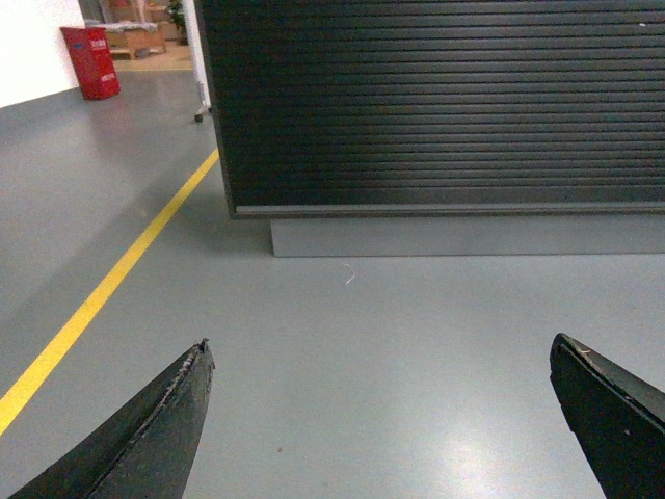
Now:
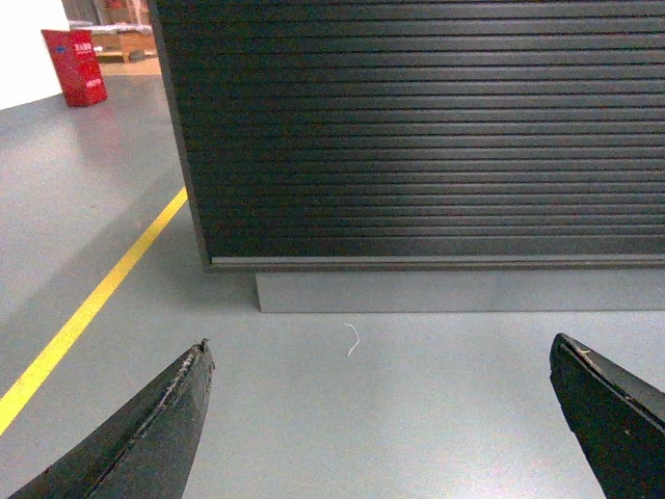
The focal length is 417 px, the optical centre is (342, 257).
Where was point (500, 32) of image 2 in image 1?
[466, 21]
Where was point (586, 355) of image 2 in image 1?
on the gripper
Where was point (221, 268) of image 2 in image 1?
[244, 216]
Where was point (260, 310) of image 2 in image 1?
[273, 255]
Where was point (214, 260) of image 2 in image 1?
[238, 209]
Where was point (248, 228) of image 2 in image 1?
[268, 182]
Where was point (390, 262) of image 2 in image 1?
[383, 211]
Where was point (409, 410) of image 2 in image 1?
[399, 323]
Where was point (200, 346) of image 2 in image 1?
on the gripper
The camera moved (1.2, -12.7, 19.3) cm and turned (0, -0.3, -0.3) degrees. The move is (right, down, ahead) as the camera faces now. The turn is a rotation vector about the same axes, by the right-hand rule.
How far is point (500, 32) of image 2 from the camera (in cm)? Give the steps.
In image 1: (466, 21)
Lens distortion: small
Without the rotation = (466, 21) rotated by (0, 0.3, 0.3) degrees = (470, 21)
Parallax in x = 470 - 500 = -30 px
Pixels from centre = 470 - 342 = 128 px
Depth = (focal length · move right - pixels from centre · move ahead) / parallax = (417 · 1.2 - 128 · 19.3) / (-30) = (500.4 - 2470.4) / (-30) = -1970 / (-30) = 65.7 cm
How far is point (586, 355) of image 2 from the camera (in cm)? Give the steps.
In image 1: it moves with the camera, so can't triangulate
Depth by eye ≈ 8.8 cm
